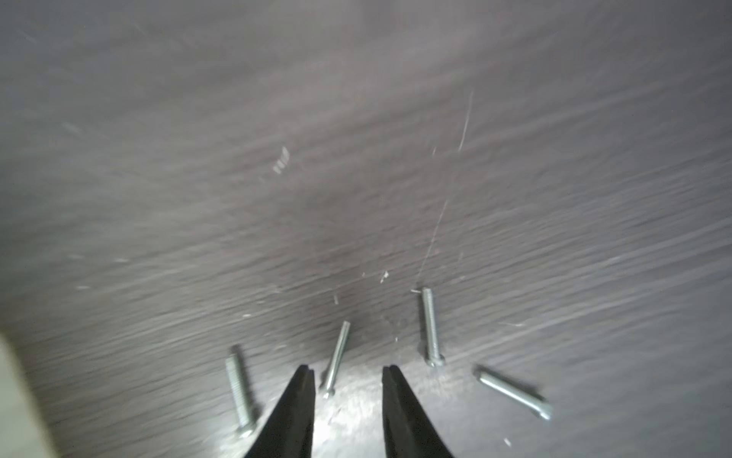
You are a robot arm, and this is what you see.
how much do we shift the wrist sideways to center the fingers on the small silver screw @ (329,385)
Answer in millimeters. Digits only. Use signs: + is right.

-14

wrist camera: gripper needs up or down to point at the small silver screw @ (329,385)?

down

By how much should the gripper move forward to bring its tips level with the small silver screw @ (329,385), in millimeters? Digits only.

17

